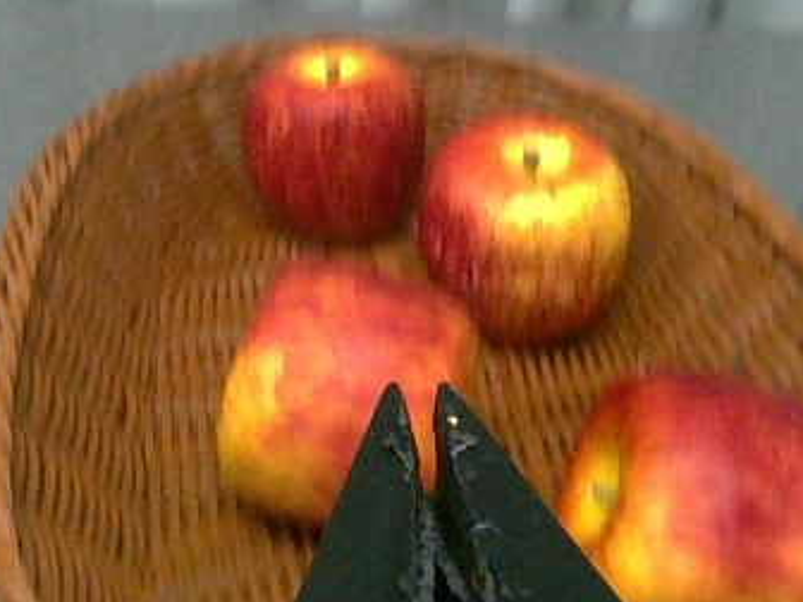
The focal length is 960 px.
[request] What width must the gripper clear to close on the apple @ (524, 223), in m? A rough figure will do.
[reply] roughly 0.07 m
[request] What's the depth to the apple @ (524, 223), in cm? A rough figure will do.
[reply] Somewhere near 29 cm.
